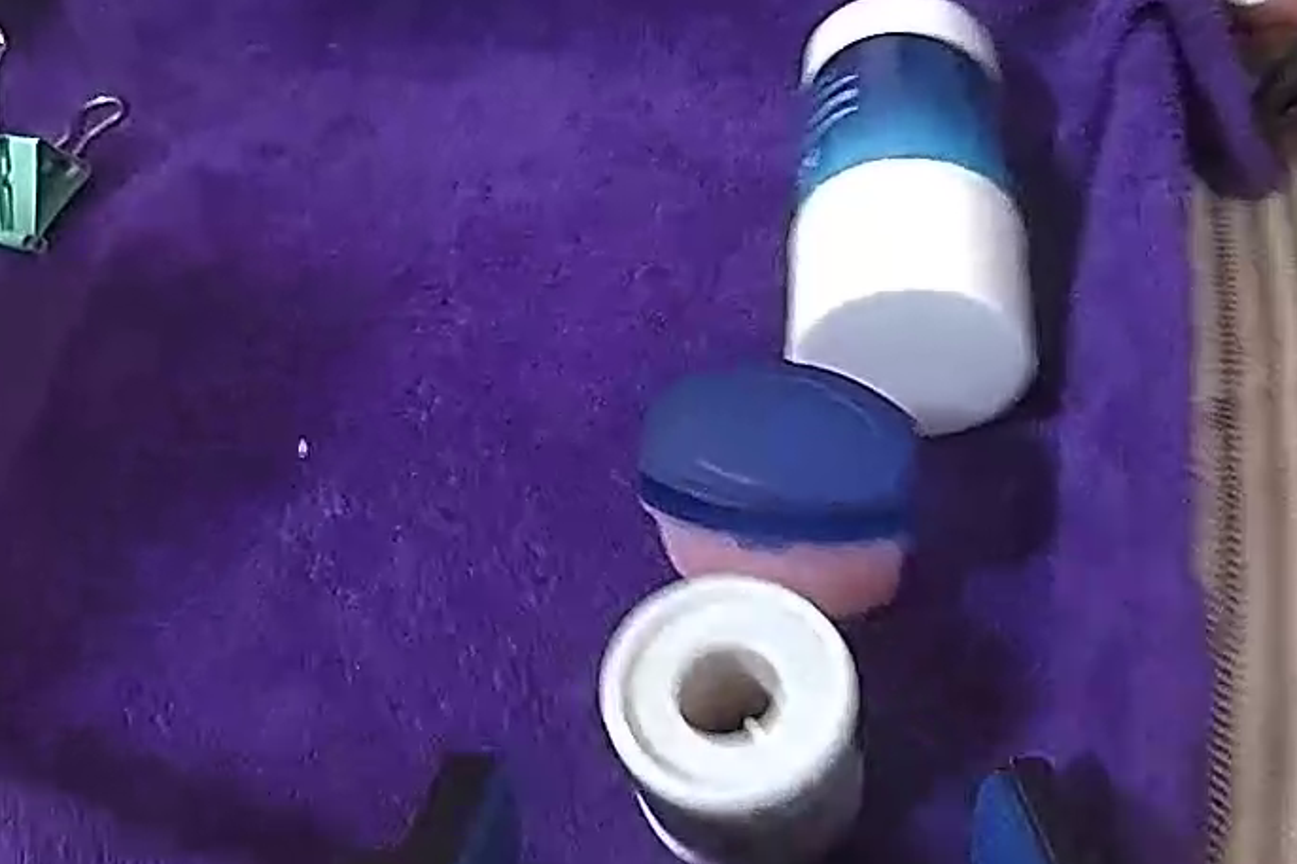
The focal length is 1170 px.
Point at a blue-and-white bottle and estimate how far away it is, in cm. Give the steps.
Location: (908, 203)
Edge pixels: (791, 213), (1021, 213)
Size in pixels = 1021 − 791 = 230 px
Actual size ≈ 3.5 cm
Depth = focal length × actual size ÷ size in pixels = 1170 × 3.5 ÷ 230 = 17.8 cm
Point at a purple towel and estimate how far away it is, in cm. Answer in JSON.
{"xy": [345, 414], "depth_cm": 19.7}
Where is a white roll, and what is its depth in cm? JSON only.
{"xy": [726, 723], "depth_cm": 13.8}
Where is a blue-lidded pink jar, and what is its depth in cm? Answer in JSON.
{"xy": [779, 507], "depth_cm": 14.3}
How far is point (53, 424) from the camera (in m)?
0.205
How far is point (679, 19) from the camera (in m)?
0.232
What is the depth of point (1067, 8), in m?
0.202
